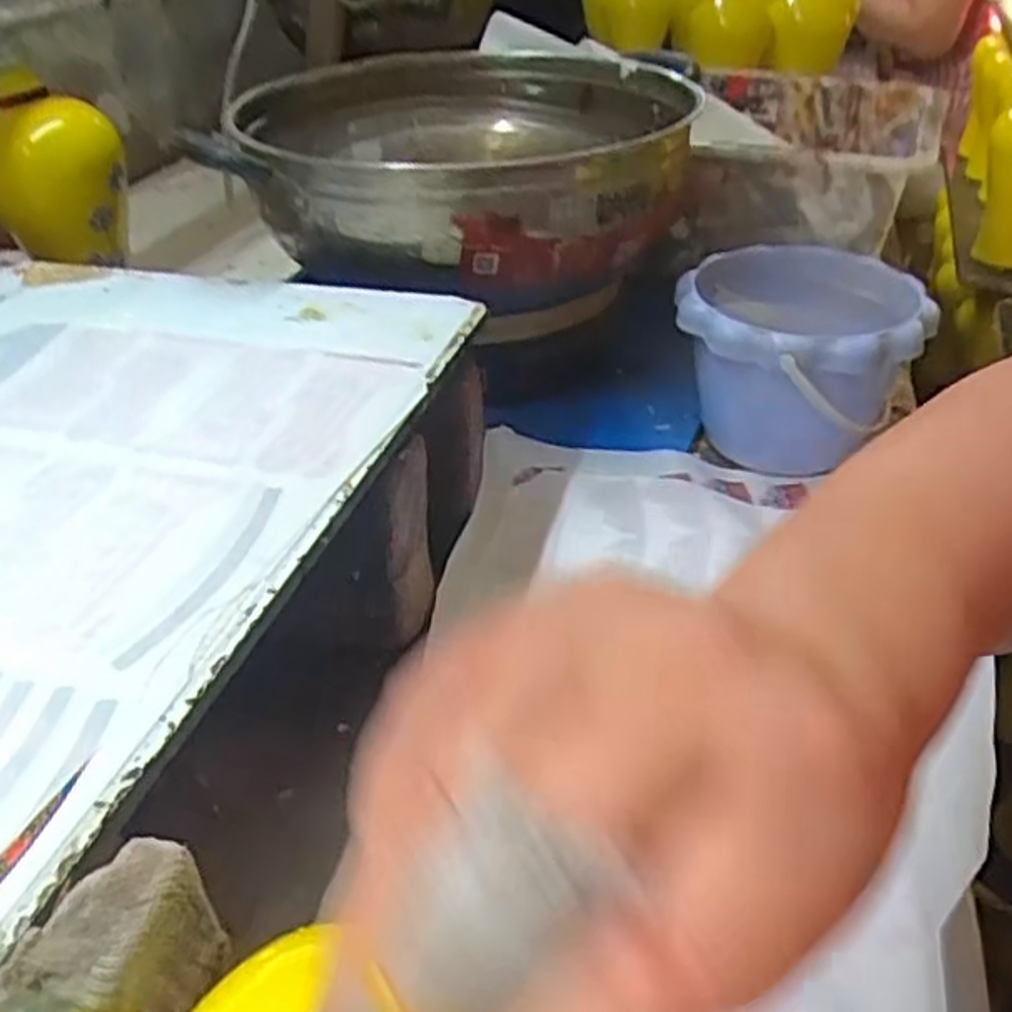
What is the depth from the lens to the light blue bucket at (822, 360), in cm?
62.9
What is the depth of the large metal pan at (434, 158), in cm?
70.4
